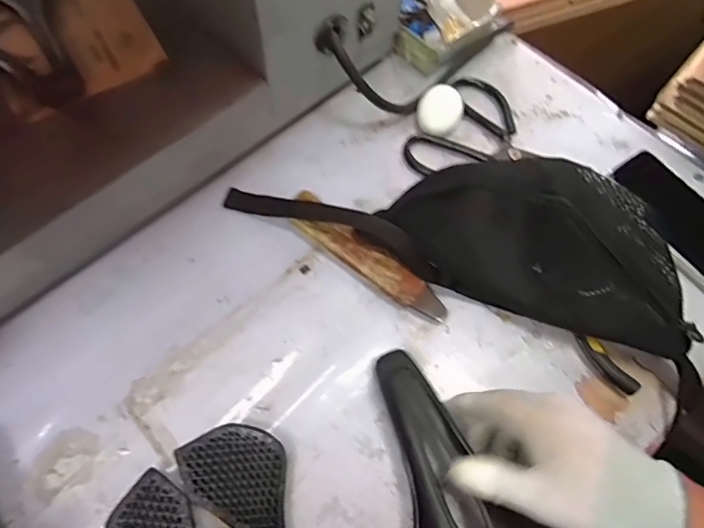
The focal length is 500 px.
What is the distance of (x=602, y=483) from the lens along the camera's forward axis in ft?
1.07

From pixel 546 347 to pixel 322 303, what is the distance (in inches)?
8.25

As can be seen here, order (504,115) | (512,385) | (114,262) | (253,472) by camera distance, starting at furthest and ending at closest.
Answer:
1. (504,115)
2. (114,262)
3. (512,385)
4. (253,472)

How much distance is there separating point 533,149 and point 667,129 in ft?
0.49

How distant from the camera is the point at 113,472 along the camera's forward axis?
415 mm

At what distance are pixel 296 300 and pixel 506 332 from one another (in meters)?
0.20

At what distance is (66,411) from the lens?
431mm

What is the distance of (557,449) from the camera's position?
34.5cm

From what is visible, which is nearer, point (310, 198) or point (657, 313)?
point (657, 313)

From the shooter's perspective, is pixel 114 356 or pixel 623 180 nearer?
pixel 114 356

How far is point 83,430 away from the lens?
0.42 metres

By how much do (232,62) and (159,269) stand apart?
0.21 meters

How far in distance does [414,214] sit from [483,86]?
0.685ft

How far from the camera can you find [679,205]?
523 mm

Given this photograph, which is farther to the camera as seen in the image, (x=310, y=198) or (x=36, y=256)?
(x=310, y=198)

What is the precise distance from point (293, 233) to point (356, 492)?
0.802 ft

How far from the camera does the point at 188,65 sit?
476mm

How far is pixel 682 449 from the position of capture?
1.04 meters

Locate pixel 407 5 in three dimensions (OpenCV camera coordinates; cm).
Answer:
(6.8, -31.3, 60.9)

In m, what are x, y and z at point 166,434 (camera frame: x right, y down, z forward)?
(-0.158, 0.145, 0.427)

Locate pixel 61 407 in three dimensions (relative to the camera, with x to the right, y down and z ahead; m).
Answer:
(-0.251, 0.124, 0.433)

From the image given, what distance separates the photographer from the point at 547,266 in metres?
0.44

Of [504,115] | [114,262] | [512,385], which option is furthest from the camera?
[504,115]
